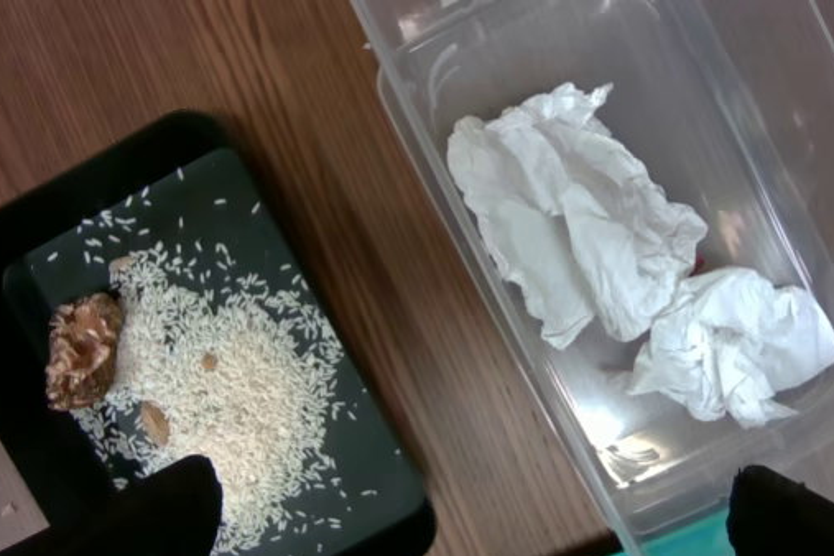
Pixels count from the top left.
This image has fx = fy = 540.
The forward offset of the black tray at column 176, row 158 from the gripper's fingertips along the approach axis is 24 centimeters.
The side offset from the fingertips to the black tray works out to 17 centimeters to the left.
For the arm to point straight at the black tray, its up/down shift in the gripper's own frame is 1 centimeter up.
